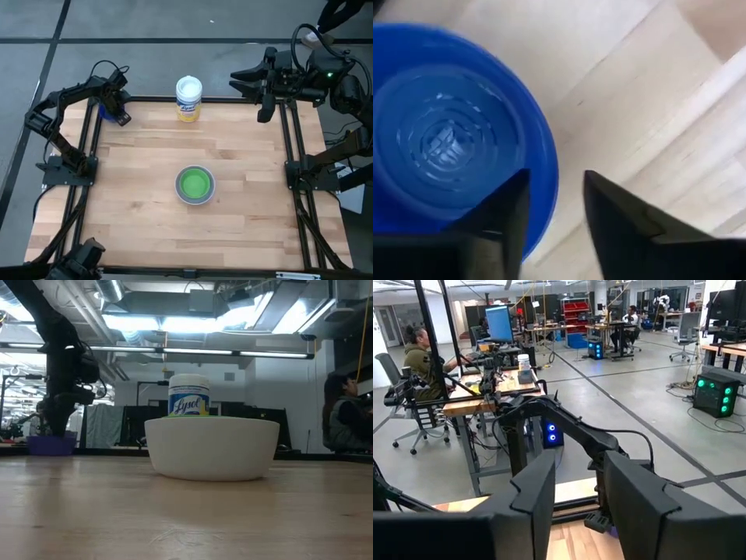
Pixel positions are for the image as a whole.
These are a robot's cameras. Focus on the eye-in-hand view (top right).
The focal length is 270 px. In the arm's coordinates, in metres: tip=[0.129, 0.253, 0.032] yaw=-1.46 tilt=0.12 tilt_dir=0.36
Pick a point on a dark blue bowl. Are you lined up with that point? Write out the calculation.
Dark blue bowl: pixel (406, 131)
Going straight down, the gripper lands at: (554, 175)
Offset right in the picture ≈ -0.078 m
Offset up in the picture ≈ 0.013 m
Picture right, in the arm's axes = (cos(yaw), sin(yaw)) = (cos(-1.46), sin(-1.46)) = (0.111, -0.994)
Picture up, in the arm's axes = (-sin(yaw), cos(yaw)) = (0.994, 0.111)
Move = offset right × picture right + offset up × picture up = -0.078 × (0.111, -0.994) + 0.013 × (0.994, 0.111) = (0.004, 0.079) m
Target = tip + move = (0.129, 0.253) + (0.004, 0.079) = (0.133, 0.332) m
Distance to move = √(0.004² + 0.079²) = 0.079 m
Lined up (within 0.02 m)? 0.079 ≥ 0.02, so no
